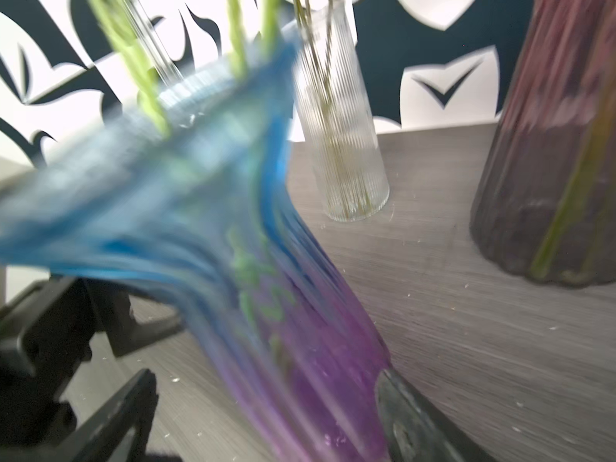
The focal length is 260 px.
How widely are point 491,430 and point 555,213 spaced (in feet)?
0.44

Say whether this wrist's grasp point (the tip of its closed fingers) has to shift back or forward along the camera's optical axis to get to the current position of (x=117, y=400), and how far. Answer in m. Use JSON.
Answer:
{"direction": "back", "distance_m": 0.024}

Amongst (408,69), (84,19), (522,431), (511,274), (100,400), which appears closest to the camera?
(522,431)

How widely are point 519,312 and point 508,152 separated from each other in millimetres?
113

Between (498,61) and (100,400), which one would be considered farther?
(498,61)

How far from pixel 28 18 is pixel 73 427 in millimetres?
738

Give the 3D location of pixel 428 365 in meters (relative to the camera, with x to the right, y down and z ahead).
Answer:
(0.090, 0.096, 0.210)

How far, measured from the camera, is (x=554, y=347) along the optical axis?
7.81 inches

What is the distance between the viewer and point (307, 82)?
25.6 centimetres

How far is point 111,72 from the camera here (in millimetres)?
571

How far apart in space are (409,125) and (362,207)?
0.21m

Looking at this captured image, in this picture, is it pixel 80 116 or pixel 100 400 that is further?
pixel 80 116

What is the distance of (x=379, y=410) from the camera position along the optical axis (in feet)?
0.33

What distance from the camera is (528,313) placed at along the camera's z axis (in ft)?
0.71

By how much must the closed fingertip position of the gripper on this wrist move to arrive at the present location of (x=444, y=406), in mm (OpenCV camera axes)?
(106, 62, 98)

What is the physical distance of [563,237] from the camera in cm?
19.5

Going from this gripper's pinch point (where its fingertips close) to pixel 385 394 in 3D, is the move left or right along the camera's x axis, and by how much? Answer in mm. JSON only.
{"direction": "right", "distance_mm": 41}

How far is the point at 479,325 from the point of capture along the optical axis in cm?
22.0

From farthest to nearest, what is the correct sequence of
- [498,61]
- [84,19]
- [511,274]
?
1. [84,19]
2. [498,61]
3. [511,274]

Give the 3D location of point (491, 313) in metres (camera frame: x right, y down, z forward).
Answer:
(0.142, 0.060, 0.224)

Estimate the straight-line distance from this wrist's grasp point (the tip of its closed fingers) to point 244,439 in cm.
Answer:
16.5

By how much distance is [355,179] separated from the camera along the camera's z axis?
0.31 metres

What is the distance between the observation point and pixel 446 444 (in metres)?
0.07

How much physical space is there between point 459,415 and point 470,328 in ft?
0.20

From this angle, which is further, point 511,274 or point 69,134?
point 69,134

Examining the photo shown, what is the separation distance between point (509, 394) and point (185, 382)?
10.84 inches

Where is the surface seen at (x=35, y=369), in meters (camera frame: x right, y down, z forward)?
(-0.131, 0.062, 0.106)
